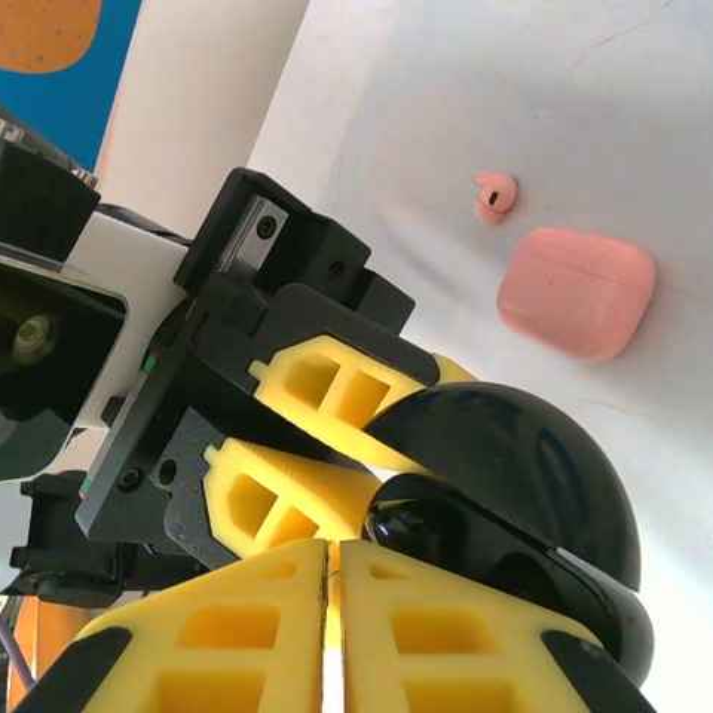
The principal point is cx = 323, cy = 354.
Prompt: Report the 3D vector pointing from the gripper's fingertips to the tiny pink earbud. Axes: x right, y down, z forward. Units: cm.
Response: (7.8, -10.7, 17.2)

